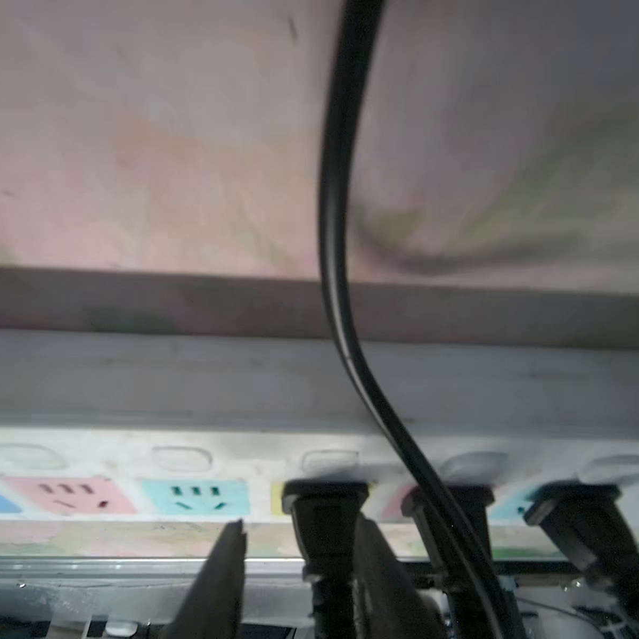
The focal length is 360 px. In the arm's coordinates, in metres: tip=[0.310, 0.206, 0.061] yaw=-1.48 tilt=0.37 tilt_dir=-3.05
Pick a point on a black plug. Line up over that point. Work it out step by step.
Black plug: pixel (323, 504)
Where the gripper would land: (292, 474)
Gap right in the image ~ 0.009 m
Gap up in the image ~ -0.010 m
Image right, in the arm's axes = (cos(yaw), sin(yaw)) = (cos(-1.48), sin(-1.48)) = (0.091, -0.996)
Image up, in the arm's axes = (-sin(yaw), cos(yaw)) = (0.996, 0.091)
Move = gap right * image right + gap up * image up = 0.009 * (0.091, -0.996) + (-0.010) * (0.996, 0.091) = (-0.009, -0.010) m
New position = tip + move = (0.310, 0.206) + (-0.009, -0.010) = (0.301, 0.196) m
Length of the move = sqrt((-0.009)**2 + (-0.010)**2) = 0.013 m
Lined up already (within 0.02 m)? 0.013 < 0.02, so yes
